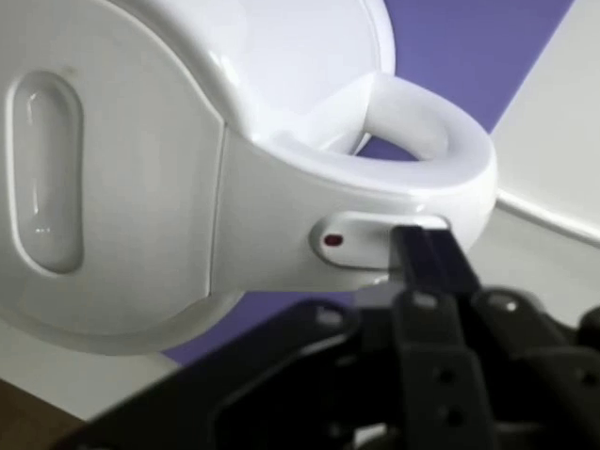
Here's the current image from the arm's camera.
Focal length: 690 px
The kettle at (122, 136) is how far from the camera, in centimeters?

about 17.7 centimeters

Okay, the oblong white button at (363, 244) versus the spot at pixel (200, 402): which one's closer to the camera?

the spot at pixel (200, 402)

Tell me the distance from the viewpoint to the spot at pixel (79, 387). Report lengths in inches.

about 18.9 inches

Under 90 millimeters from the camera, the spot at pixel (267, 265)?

no

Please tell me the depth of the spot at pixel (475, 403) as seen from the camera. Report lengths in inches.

about 3.7 inches

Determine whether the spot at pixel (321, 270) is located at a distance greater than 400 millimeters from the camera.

no

